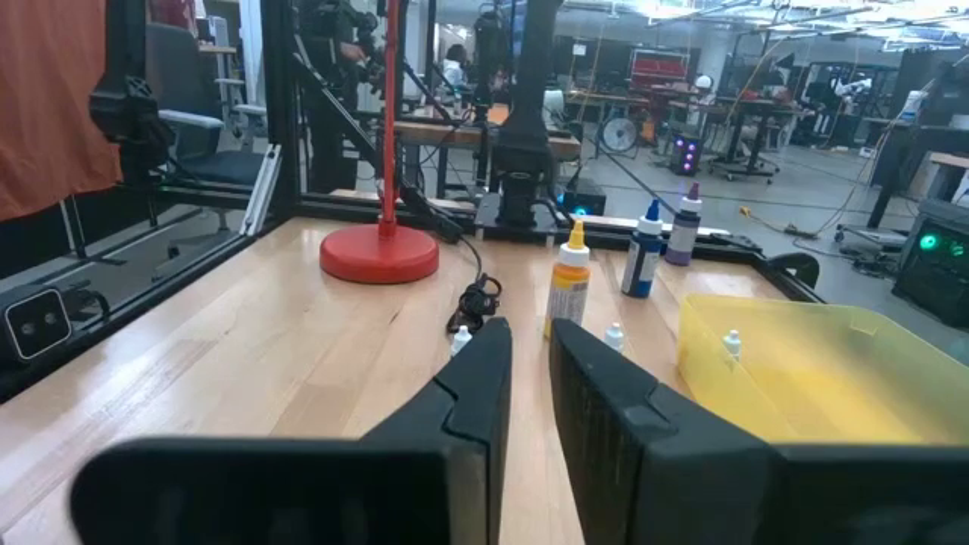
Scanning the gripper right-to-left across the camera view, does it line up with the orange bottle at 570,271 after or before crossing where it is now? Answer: before
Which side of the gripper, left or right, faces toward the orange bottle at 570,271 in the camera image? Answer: right
